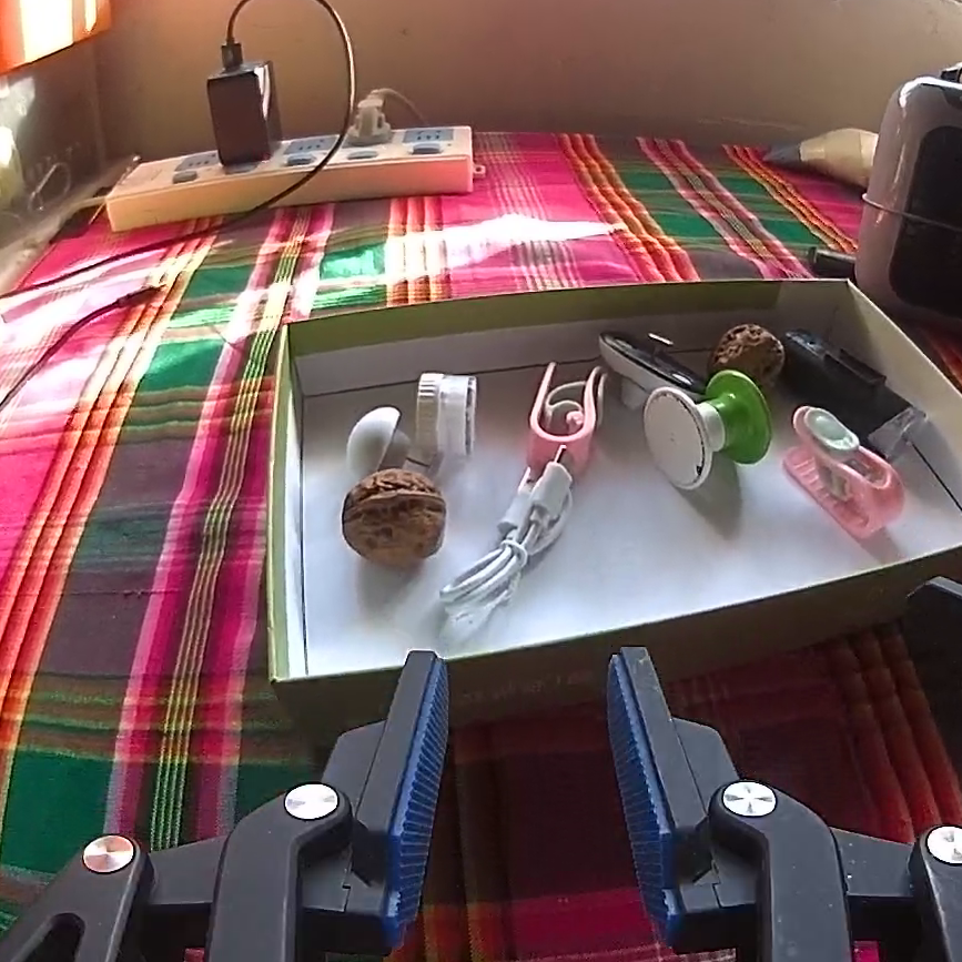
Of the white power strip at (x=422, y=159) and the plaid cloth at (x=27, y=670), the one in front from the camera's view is the plaid cloth.
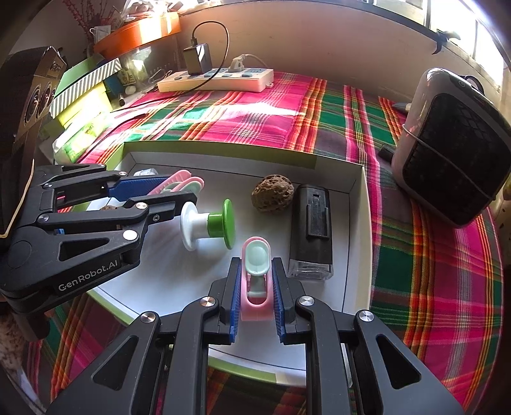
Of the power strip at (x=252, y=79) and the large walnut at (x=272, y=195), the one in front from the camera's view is the large walnut.
